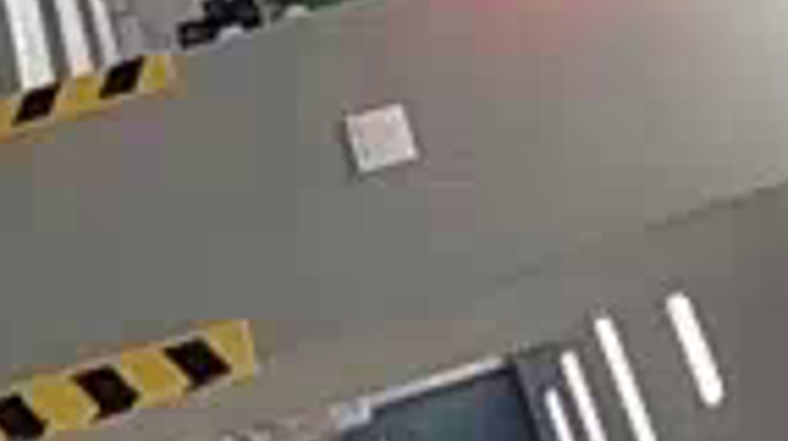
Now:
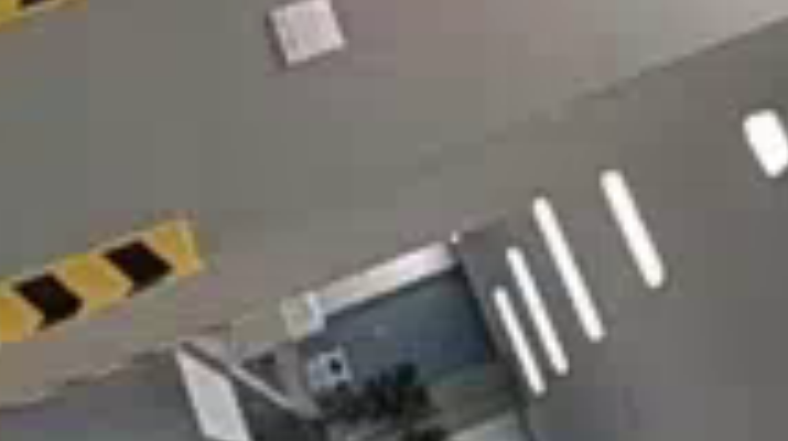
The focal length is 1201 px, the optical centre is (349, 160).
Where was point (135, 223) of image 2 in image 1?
[196, 322]
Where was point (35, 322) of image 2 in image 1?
[90, 413]
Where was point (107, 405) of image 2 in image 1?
out of view
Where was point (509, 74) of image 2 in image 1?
[581, 195]
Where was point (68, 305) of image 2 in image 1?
[124, 399]
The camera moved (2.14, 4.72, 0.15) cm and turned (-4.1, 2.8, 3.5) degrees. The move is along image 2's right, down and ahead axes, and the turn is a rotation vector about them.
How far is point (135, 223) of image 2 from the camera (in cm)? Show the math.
Match in image 1: (196, 322)
Lens distortion: small
With the camera's turn undone = (196, 322) rotated by (4.1, -2.8, -3.5) degrees = (145, 247)
Disparity in y = 247 - 223 = 24 px
Pixels from centre = 247 - 160 = 87 px
Depth = (focal length × move down - pixels from centre × move ahead) / disparity = (1201 × 4.72 - 87 × 0.15) / 24 = (5668.72 - 13.05) / 24 = 5655.67 / 24 = 235.7 cm
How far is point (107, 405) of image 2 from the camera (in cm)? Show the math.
Match in image 1: out of view, so can't triangulate
Depth by eye ≈ 482.4 cm
